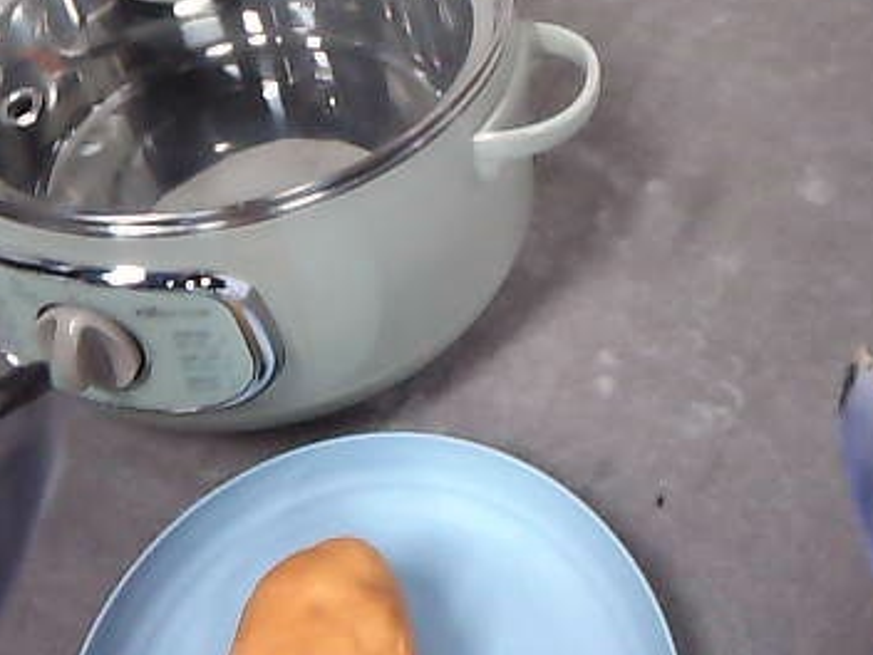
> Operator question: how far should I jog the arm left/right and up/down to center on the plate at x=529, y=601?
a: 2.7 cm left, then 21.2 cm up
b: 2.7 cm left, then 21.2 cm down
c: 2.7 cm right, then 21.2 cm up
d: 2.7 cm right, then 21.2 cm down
d
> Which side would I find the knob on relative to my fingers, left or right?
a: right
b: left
b
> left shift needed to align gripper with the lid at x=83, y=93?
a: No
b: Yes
b
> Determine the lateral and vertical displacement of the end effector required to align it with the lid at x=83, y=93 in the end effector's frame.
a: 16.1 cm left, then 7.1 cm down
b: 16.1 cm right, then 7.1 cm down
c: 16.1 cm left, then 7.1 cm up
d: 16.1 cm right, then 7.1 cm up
a
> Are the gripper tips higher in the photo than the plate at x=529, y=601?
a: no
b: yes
b
